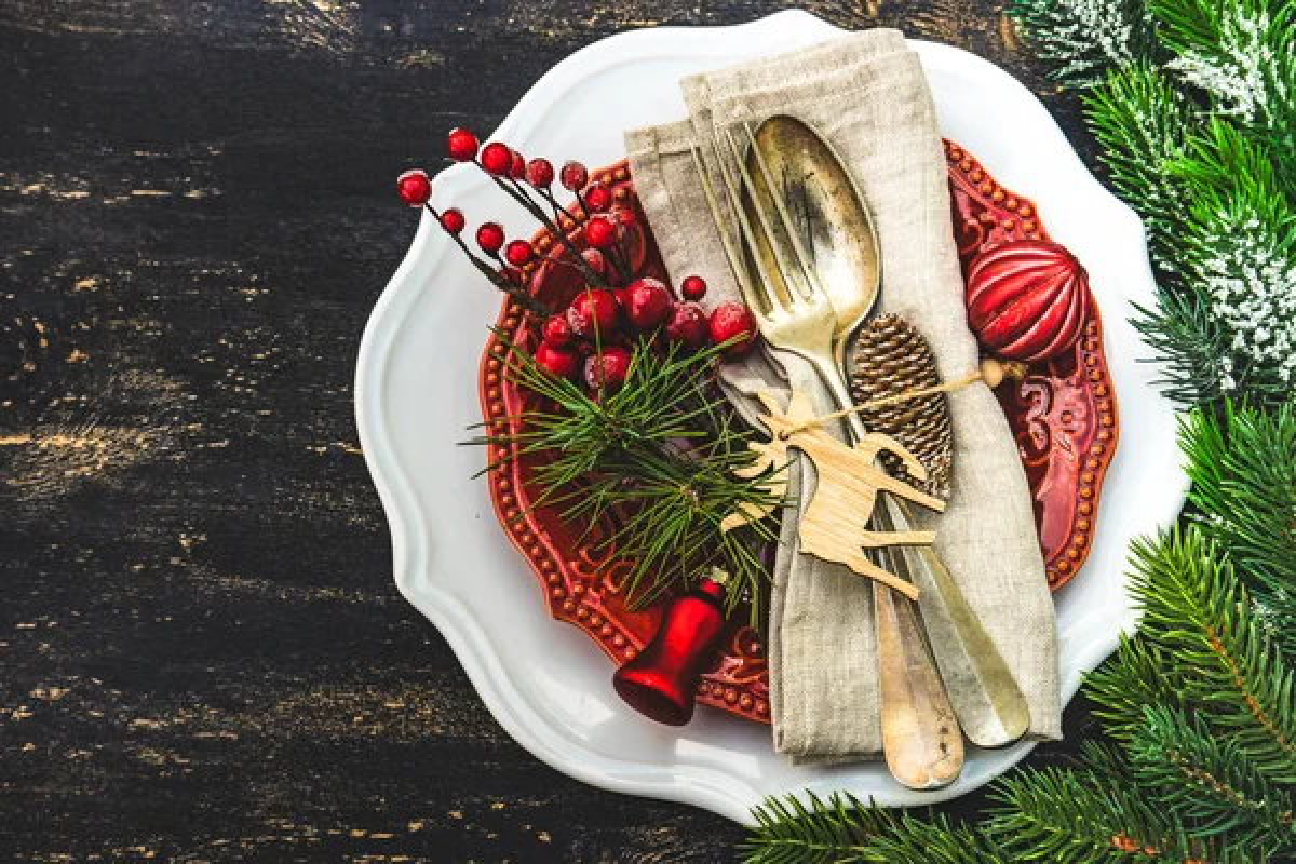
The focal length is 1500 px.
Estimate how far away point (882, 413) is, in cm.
46.1
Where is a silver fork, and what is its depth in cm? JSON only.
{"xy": [811, 340], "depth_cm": 46.6}
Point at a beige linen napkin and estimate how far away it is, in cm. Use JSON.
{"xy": [912, 290], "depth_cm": 47.1}
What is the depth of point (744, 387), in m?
0.467
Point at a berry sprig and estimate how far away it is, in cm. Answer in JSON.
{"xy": [601, 268], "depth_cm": 47.2}
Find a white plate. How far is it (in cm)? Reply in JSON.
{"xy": [506, 588], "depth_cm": 49.2}
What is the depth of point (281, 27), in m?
0.558
